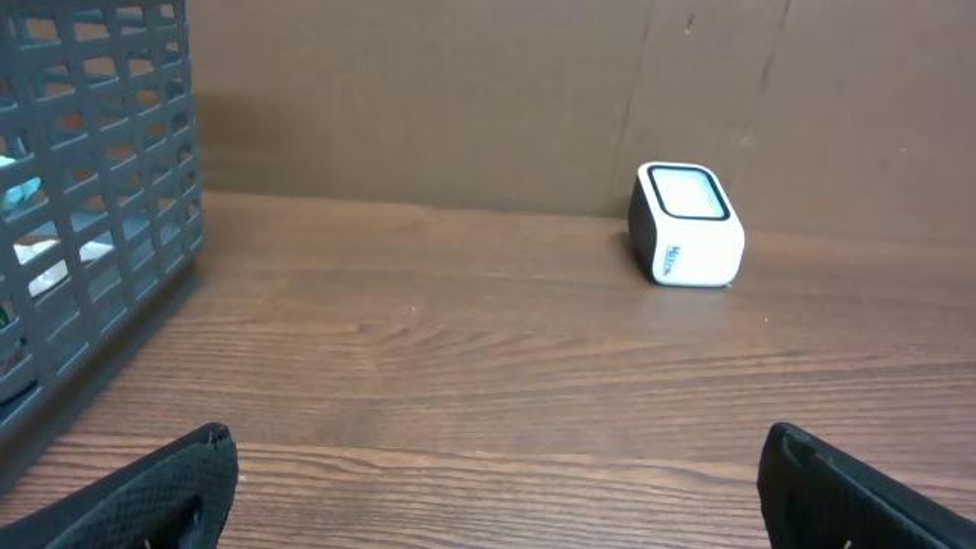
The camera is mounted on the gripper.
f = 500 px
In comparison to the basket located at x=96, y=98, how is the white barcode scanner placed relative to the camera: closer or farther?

Farther

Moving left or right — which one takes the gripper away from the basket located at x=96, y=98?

Right

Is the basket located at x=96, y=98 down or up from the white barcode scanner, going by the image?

Up

